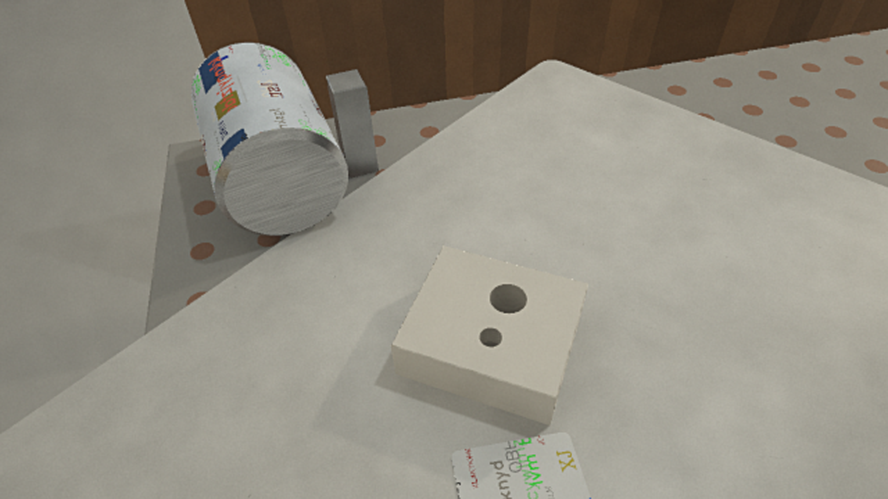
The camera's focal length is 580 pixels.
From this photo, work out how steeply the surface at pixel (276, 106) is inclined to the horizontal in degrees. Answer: 15
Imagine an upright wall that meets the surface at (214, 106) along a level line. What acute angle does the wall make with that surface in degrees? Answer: 52
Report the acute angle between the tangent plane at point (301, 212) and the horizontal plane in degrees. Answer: 90
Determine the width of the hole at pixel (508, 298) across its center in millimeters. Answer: 18
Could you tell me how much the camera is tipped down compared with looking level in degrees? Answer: 47
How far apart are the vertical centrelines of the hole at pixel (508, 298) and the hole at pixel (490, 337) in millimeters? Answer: 24
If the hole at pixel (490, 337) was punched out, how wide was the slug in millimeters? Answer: 11
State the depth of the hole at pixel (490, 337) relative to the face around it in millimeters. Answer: 12
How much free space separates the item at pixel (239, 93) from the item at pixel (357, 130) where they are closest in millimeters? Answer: 6
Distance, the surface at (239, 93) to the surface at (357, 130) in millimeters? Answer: 73
